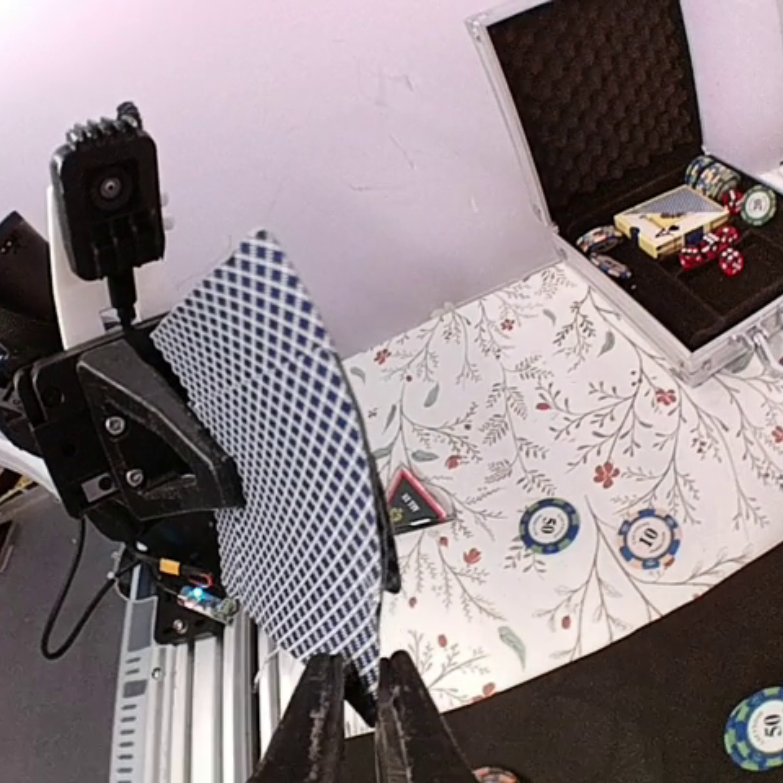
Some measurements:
Q1. Measure the gap from the fingertips to the grey-blue lattice-backed playing card at (245, 343). (in centimetres)
A1. roughly 7 cm

Q2. How far is the flowery table cover at (529, 395) from where the picture was taken? (in centimetres)
A2. 42 cm.

Q3. The flowery table cover at (529, 395): left or right of the hand?
A3. Confirmed: right.

